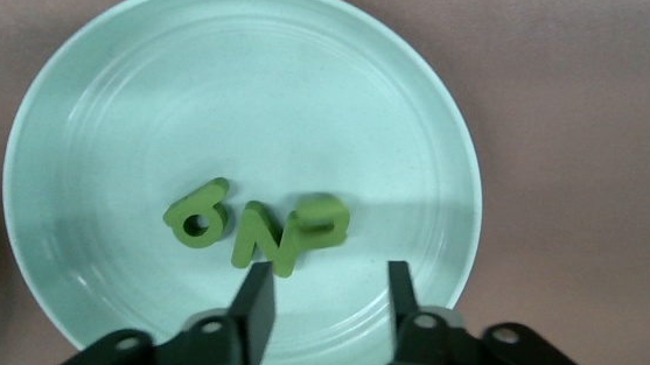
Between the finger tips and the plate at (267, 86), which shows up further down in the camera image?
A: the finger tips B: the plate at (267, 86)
A

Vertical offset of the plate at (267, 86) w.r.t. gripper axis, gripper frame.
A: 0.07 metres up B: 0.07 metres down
A

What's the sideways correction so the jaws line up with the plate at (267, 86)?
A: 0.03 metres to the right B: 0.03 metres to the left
B

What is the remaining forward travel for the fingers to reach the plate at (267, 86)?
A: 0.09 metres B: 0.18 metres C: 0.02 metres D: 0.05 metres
D

